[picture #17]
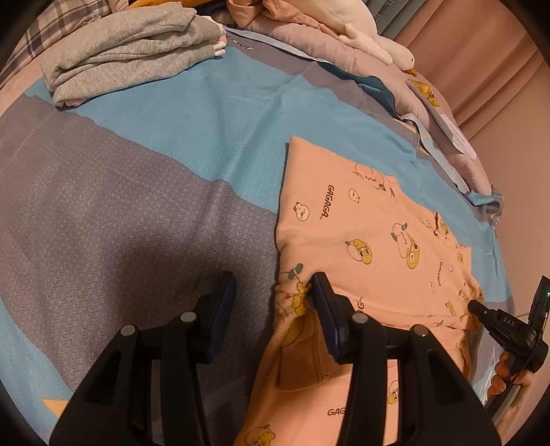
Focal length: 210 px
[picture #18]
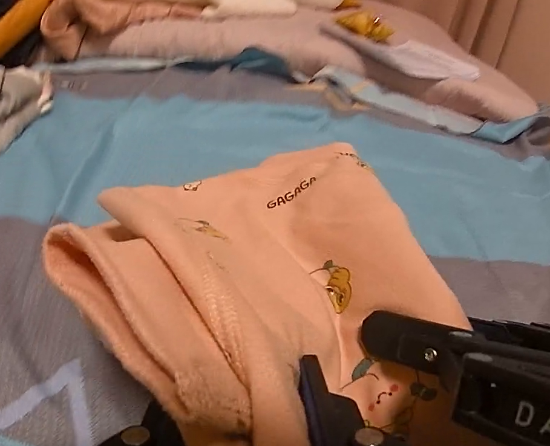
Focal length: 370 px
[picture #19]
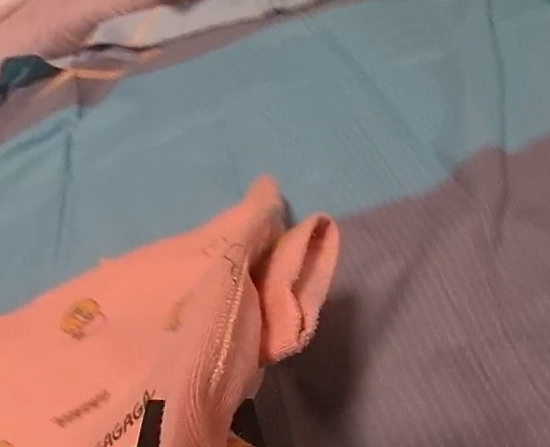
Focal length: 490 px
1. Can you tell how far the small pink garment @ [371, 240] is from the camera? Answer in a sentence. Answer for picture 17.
That's 164 mm.
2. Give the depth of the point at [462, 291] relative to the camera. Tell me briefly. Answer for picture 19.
Estimated at 207 mm.
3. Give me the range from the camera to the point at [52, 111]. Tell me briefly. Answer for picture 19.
Depth: 420 mm.
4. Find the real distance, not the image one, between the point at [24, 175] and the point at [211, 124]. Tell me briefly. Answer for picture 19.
roughly 171 mm
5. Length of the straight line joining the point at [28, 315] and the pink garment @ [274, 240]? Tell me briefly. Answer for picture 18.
Close to 156 mm.
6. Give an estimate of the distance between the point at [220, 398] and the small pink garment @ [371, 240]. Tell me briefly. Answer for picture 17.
Roughly 159 mm in a straight line.
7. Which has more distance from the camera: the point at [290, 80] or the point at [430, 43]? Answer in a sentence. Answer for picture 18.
The point at [430, 43] sits farther back.
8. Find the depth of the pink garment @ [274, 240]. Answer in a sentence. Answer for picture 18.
That's 180 mm.
